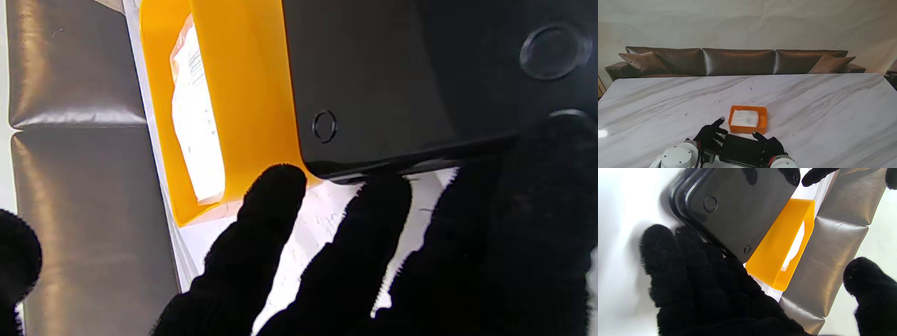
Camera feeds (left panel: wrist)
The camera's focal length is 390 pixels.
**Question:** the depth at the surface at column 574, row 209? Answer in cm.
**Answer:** That's 8.3 cm.

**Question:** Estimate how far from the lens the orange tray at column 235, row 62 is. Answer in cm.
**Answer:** About 18.5 cm from the camera.

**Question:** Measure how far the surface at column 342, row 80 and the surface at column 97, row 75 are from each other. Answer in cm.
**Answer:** Just about 54.2 cm.

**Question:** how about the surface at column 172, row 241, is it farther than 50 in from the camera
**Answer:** no

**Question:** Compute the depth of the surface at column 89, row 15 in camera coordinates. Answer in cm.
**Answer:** Depth: 60.1 cm.

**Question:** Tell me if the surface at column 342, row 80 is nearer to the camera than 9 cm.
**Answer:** no

